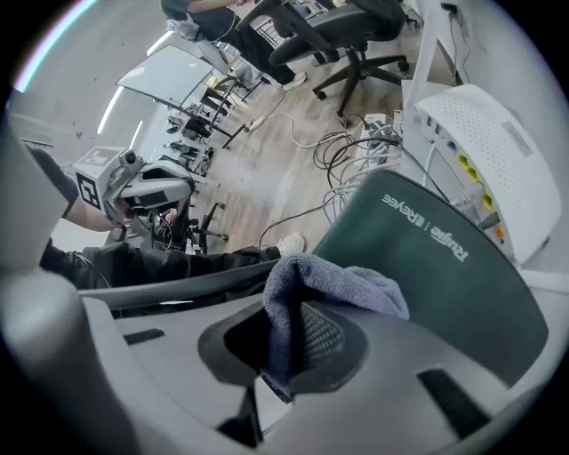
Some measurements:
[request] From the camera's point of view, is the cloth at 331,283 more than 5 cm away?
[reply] yes
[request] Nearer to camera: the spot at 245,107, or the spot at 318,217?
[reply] the spot at 318,217
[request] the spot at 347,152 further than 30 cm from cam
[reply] yes
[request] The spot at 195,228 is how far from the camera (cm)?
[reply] 126.0 cm
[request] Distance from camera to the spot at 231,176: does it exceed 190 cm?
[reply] no
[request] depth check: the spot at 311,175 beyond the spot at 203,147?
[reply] no
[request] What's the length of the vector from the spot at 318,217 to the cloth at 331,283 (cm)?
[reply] 55.1 cm
